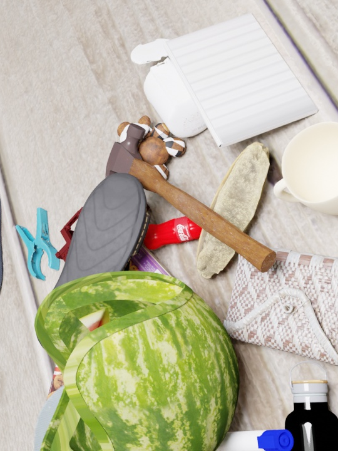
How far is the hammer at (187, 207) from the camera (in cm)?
75.8
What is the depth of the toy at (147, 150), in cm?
88.4
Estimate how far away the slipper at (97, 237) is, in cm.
79.0
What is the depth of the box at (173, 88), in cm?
86.5
